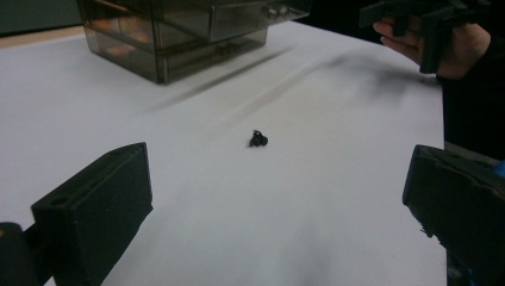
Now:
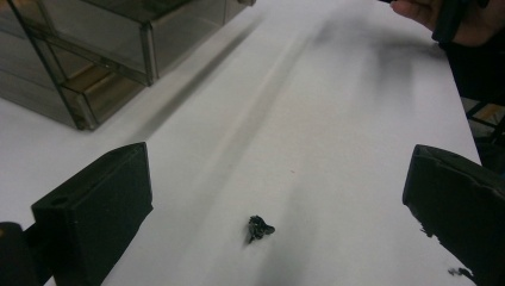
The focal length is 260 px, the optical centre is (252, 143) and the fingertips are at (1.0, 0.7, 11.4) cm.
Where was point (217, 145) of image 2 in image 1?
[239, 104]
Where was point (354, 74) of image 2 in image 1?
[354, 84]
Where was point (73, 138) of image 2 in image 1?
[151, 88]
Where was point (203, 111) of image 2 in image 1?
[235, 88]
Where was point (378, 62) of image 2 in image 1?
[376, 81]
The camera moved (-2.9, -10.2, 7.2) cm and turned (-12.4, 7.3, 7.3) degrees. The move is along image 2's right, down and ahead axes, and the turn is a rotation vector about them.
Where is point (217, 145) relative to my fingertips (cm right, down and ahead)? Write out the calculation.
In image 1: (239, 104)
Lens distortion: small
Without the rotation = (239, 104) rotated by (12.4, -7.3, -7.3) degrees = (195, 47)
Parallax in y = 47 - 145 = -98 px
Pixels from centre = 47 - 143 = -96 px
Depth = (focal length · move down - pixels from centre · move ahead) / parallax = (260 · (-10.2) - (-96) · 7.2) / (-98) = (-2652 - (-691.2)) / (-98) = -1960.8 / (-98) = 20.0 cm
Right of the camera = (x - centre x) · depth / focal length = (217 - 252) · 20.0 / 260 = -2.7 cm
Down from the camera = (y - centre y) · depth / focal length = (145 - 143) · 20.0 / 260 = 0.2 cm
From the fingertips = (right, down, depth) - fingertips = (-2.7, 0.2, 20.0) - (1.0, 0.7, 11.4) = (-3.7, -0.5, 8.6) cm
Would the fingertips close on that exact spot? no
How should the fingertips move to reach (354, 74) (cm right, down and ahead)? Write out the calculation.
In image 1: (354, 84)
Lens distortion: small
Without the rotation = (354, 84) rotated by (12.4, -7.3, -7.3) degrees = (312, 13)
Parallax in y = 13 - 74 = -61 px
Pixels from centre = 13 - 143 = -130 px
Depth = (focal length · move down - pixels from centre · move ahead) / parallax = (260 · (-10.2) - (-130) · 7.2) / (-61) = (-2652 - (-936)) / (-61) = -1716 / (-61) = 28.1 cm
Right of the camera = (x - centre x) · depth / focal length = (354 - 252) · 28.1 / 260 = 11.0 cm
Down from the camera = (y - centre y) · depth / focal length = (74 - 143) · 28.1 / 260 = -7.5 cm
From the fingertips = (right, down, depth) - fingertips = (11.0, -7.5, 28.1) - (1.0, 0.7, 11.4) = (10.0, -8.2, 16.7) cm
Would the fingertips close on that exact spot? no
